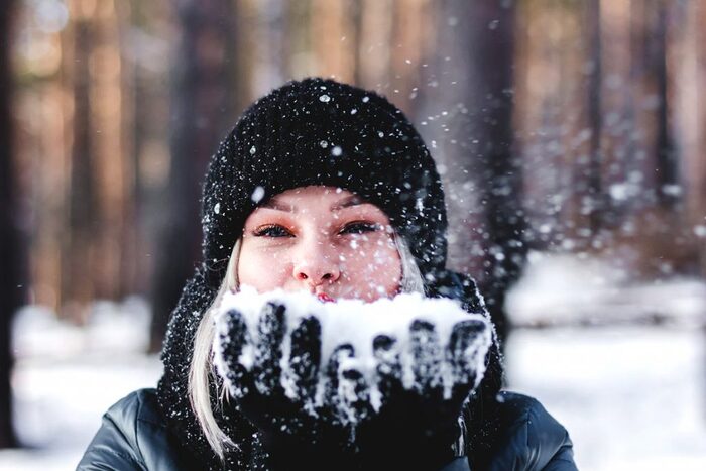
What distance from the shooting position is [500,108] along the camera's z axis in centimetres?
462

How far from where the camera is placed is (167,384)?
6.07ft

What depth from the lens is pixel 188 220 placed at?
8266 millimetres

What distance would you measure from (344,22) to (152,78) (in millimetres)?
8119

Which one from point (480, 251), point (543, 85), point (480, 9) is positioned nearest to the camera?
point (480, 251)

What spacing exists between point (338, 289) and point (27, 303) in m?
27.2

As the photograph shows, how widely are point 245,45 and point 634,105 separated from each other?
11.7 metres

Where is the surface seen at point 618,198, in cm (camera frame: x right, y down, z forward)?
(376, -53, 980)

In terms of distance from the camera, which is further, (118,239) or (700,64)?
(118,239)

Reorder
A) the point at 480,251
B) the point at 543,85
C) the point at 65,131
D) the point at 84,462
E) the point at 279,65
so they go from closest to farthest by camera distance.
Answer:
the point at 84,462 → the point at 480,251 → the point at 65,131 → the point at 279,65 → the point at 543,85

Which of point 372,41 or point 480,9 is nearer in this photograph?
point 480,9

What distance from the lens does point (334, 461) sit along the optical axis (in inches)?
55.7

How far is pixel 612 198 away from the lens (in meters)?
9.06

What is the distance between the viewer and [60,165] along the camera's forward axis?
85.2 ft

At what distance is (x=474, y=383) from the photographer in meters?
1.35

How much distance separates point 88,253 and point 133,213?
109 inches

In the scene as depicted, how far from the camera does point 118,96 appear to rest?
67.4ft

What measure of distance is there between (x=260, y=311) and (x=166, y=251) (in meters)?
7.41

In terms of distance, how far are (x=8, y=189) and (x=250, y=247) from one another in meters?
5.06

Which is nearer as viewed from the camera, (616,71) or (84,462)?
(84,462)

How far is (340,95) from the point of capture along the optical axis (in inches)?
74.0

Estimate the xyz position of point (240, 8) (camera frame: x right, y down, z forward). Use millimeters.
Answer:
(-2113, -4263, 13023)

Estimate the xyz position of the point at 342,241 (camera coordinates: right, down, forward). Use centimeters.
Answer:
(-3, 1, 165)
